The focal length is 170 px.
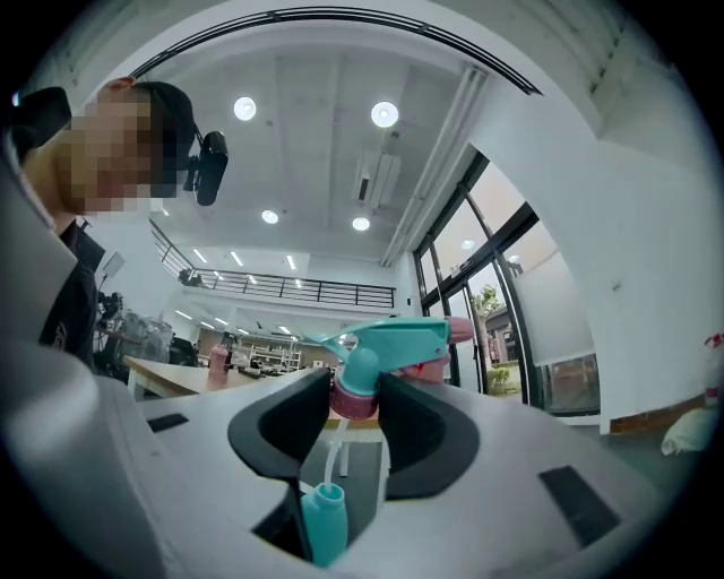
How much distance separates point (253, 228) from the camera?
16.438ft

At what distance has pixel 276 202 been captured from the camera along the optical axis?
4.336 metres

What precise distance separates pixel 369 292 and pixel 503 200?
4.160 meters

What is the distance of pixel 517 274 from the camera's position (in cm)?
186.7

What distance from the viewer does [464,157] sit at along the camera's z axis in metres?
2.497

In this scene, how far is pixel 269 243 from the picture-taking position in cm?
554.2

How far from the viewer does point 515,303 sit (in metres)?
1.842

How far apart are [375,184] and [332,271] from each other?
9.569ft

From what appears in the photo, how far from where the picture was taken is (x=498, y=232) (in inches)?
82.27

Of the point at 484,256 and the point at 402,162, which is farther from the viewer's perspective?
the point at 402,162

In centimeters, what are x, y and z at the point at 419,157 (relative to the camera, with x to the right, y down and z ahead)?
(140.6, -299.3, 328.2)

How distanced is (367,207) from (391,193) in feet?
2.599

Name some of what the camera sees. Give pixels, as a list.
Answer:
- tube [330,460]

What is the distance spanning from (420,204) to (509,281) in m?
2.697

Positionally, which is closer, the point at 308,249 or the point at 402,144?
the point at 402,144

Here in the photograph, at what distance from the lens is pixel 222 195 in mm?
3865

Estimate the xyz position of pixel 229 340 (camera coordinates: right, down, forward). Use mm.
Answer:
(-743, 310, 826)

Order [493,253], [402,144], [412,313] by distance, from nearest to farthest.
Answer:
[493,253] → [402,144] → [412,313]
